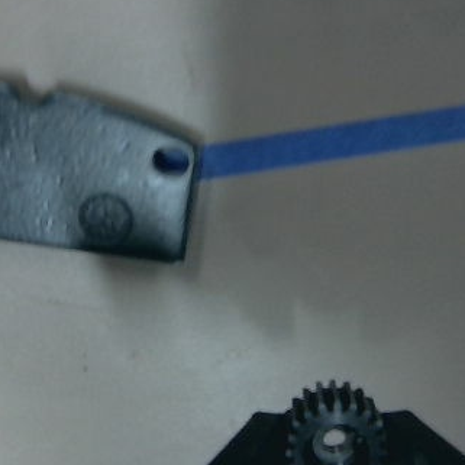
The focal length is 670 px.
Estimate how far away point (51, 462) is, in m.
0.204
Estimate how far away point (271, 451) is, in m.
0.132
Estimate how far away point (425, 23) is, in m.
0.178
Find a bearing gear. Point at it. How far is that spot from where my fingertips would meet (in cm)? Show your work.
Where the fingertips would meet: at (329, 441), depth ≈ 16.0 cm
Bearing gear: at (336, 443), depth ≈ 14.9 cm
Forward = object depth − fingertip depth = 14.9 − 16.0 = -1.1 cm
Right of the fingertips ≈ 0.1 cm
Down from the fingertips ≈ -0.4 cm
Total distance = √(forward² + right² + down²) = √((-1.1)² + 0.1² + (-0.4)²) = 1.2 cm
